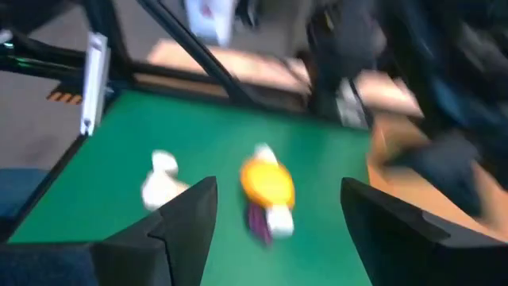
Are the gripper and the orange fruit near <267, 183> aligned to within 0.047m?
a. No
b. Yes
-> a. No
How much reach is still needed along the approach axis to get level with the orange fruit near <267, 183>?
a. 0.178m
b. 0.317m
-> a. 0.178m
